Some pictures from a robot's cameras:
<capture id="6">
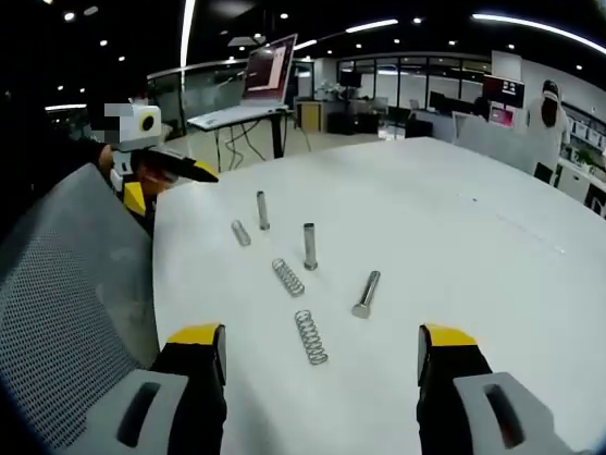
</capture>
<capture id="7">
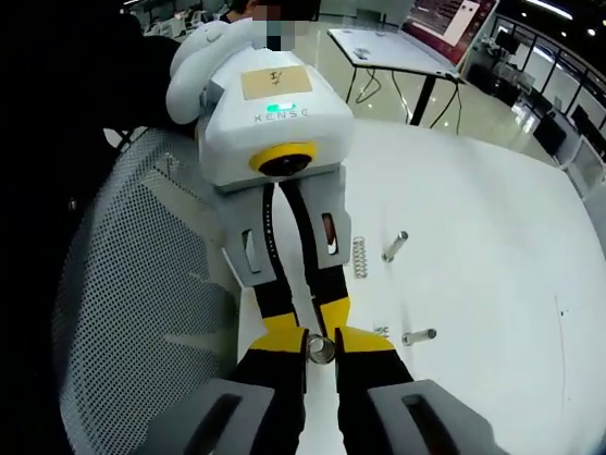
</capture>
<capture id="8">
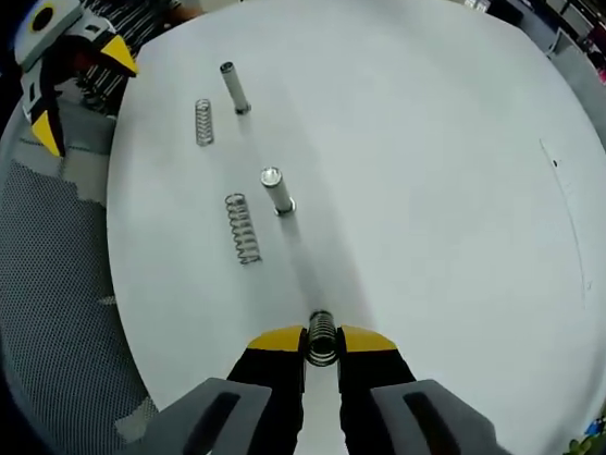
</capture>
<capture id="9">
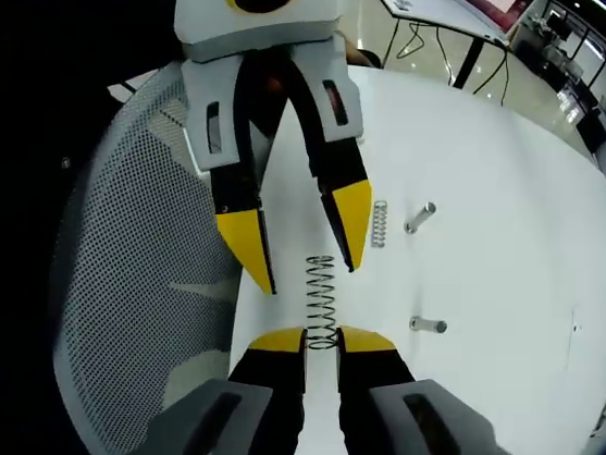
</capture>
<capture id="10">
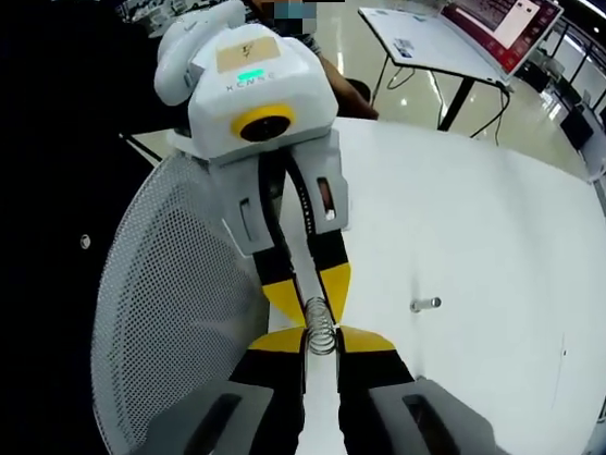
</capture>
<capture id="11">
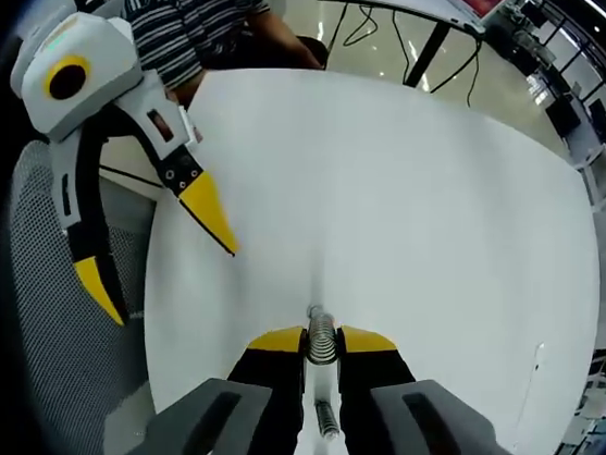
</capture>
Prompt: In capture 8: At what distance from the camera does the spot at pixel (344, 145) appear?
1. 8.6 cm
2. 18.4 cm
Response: 2

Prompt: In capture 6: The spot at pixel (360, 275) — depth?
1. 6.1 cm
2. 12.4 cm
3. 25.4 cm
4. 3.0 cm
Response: 3

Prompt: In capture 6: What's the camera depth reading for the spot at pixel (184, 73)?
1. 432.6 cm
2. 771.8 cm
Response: 1

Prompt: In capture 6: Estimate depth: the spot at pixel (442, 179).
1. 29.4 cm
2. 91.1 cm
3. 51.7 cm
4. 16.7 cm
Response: 3

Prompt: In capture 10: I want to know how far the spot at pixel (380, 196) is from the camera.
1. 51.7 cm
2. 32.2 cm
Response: 2

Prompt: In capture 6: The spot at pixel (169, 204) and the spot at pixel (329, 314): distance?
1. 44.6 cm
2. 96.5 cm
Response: 1

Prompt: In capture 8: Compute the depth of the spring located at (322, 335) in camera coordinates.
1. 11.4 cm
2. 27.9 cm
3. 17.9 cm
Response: 1

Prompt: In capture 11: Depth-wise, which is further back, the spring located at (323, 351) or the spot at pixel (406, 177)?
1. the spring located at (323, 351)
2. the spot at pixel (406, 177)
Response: 2

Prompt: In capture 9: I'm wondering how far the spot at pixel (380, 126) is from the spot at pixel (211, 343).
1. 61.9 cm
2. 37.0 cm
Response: 2

